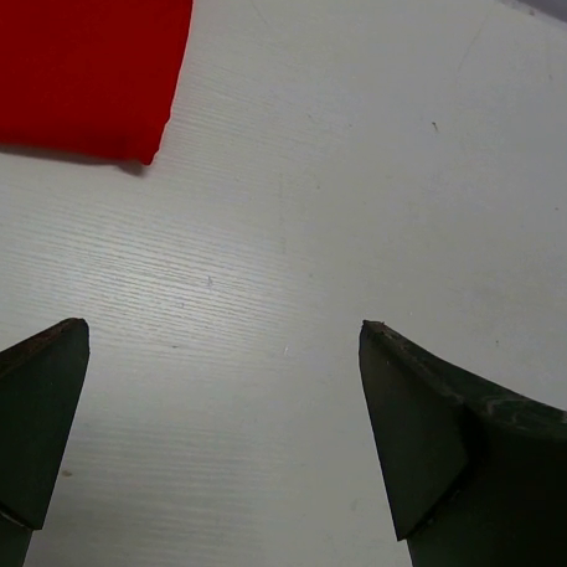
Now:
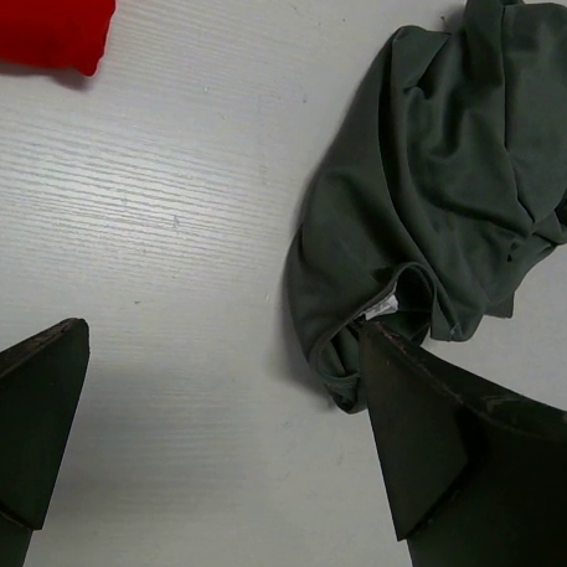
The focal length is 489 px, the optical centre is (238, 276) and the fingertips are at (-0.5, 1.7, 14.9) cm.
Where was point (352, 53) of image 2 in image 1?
[358, 150]
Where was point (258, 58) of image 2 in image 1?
[280, 154]
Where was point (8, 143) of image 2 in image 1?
[81, 214]
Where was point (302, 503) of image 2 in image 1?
[318, 545]
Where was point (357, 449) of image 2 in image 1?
[371, 496]
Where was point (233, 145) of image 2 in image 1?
[259, 221]
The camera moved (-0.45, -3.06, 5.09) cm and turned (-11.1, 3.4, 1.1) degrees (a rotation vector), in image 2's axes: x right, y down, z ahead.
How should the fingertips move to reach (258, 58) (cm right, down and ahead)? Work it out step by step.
Match in image 1: (280, 154)
Lens distortion: small
Corrected for the turn = (280, 154) rotated by (11.1, -3.4, -1.1) degrees = (249, 47)
Disparity in y = 47 - 58 = -11 px
Pixels from centre = 47 - 276 = -229 px
Depth = (focal length * move down - pixels from centre * move ahead) / disparity = (489 * (-3.06) - (-229) * 5.09) / (-11) = (-1496.34 - (-1165.61)) / (-11) = -330.73 / (-11) = 30.1 cm
Right of the camera = (x - centre x) * depth / focal length = (258 - 238) * 30.1 / 489 = 1.2 cm
Down from the camera = (y - centre y) * depth / focal length = (58 - 276) * 30.1 / 489 = -13.4 cm
Offset = (right, down, depth) - fingertips = (1.2, -13.4, 30.1) - (-0.5, 1.7, 14.9) = (1.7, -15.1, 15.2) cm
Between the fingers? no
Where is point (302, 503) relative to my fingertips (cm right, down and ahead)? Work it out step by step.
Match in image 1: (318, 545)
Lens distortion: small
Corrected for the turn = (318, 545) rotated by (11.1, -3.4, -1.1) degrees = (287, 430)
Disparity in y = 430 - 503 = -73 px
Pixels from centre = 430 - 276 = 154 px
Depth = (focal length * move down - pixels from centre * move ahead) / disparity = (489 * (-3.06) - 154 * 5.09) / (-73) = (-1496.34 - 783.86) / (-73) = -2280.2 / (-73) = 31.2 cm
Right of the camera = (x - centre x) * depth / focal length = (302 - 238) * 31.2 / 489 = 4.1 cm
Down from the camera = (y - centre y) * depth / focal length = (503 - 276) * 31.2 / 489 = 14.5 cm
Offset = (right, down, depth) - fingertips = (4.1, 14.5, 31.2) - (-0.5, 1.7, 14.9) = (4.6, 12.8, 16.3) cm
Between the fingers? no
